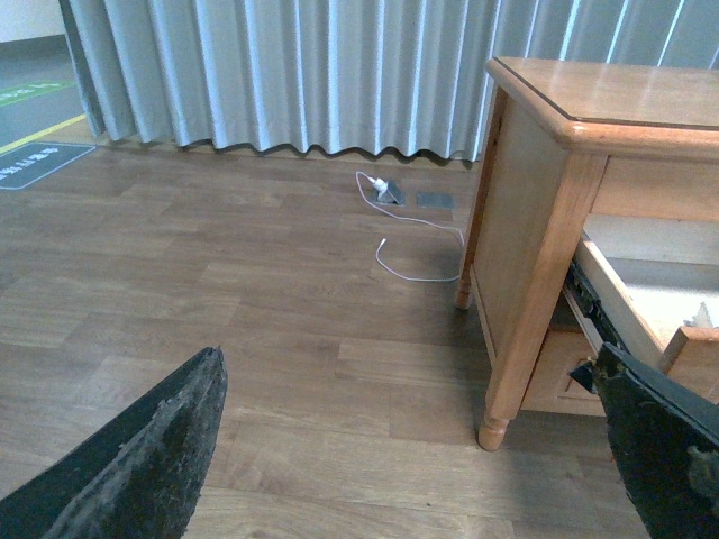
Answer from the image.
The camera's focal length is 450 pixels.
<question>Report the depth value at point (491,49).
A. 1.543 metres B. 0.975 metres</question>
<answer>A</answer>
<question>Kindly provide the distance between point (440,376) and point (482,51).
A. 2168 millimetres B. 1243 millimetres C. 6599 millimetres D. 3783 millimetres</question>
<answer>B</answer>
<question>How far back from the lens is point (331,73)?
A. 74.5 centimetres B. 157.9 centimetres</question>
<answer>B</answer>
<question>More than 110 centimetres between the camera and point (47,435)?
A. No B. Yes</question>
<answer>A</answer>
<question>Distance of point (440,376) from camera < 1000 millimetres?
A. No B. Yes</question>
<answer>B</answer>
